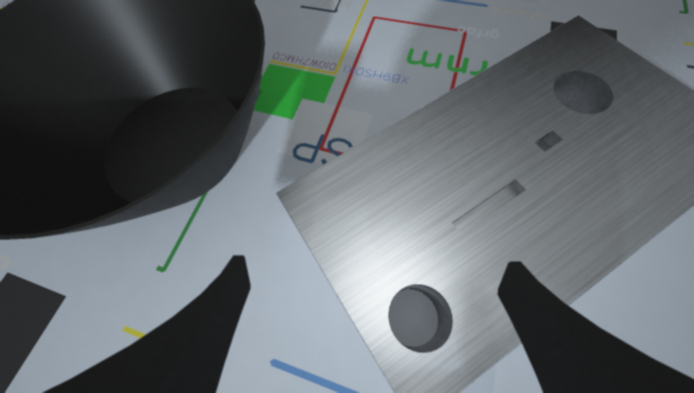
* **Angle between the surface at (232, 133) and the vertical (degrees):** 24°
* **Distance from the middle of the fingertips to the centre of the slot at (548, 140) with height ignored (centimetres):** 11.0 cm
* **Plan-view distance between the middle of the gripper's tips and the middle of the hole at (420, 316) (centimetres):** 2.3 cm
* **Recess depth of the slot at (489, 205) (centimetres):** 0.5 cm
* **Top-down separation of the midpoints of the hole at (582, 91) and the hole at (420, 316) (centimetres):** 14.4 cm
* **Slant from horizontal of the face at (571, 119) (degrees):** 0°
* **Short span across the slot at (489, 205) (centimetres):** 0.7 cm
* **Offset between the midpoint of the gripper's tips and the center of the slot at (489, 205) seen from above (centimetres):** 6.2 cm
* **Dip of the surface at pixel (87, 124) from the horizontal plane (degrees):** 59°
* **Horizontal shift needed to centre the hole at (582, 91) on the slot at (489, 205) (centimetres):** 8.6 cm
